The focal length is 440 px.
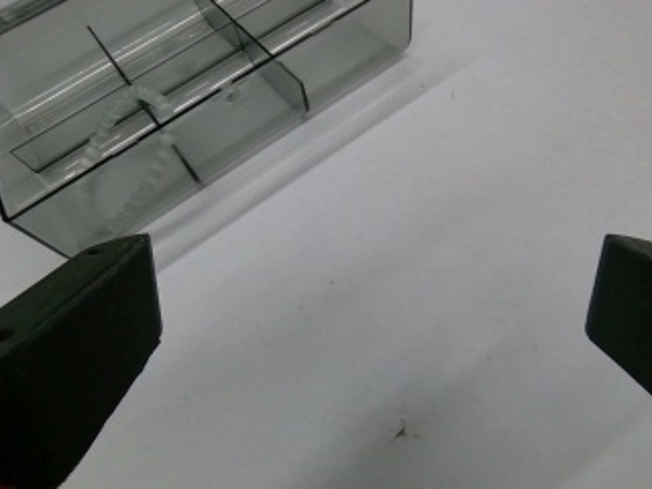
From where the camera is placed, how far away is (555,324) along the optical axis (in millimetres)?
149

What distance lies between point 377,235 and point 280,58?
78 mm

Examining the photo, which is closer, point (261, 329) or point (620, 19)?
point (261, 329)

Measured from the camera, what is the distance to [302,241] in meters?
0.18

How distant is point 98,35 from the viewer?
247mm

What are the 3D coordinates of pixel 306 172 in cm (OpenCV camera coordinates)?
(-0.8, -3.2, 19.7)

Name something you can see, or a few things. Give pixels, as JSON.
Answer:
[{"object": "compartment box", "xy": [164, 113]}]

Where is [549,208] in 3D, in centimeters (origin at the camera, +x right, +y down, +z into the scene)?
(8.7, -1.4, 17.0)

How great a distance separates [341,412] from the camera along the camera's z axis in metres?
0.15

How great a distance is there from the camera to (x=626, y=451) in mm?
129

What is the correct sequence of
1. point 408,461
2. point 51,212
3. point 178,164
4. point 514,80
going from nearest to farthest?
point 408,461 → point 51,212 → point 178,164 → point 514,80

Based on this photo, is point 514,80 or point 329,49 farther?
point 514,80

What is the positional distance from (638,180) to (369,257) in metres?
0.11

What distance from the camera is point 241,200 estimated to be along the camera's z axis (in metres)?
0.20

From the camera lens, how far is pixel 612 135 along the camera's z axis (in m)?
0.18

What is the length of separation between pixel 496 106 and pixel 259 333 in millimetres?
142

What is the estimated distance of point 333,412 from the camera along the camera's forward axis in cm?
14.9

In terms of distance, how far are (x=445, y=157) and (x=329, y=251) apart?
65 millimetres
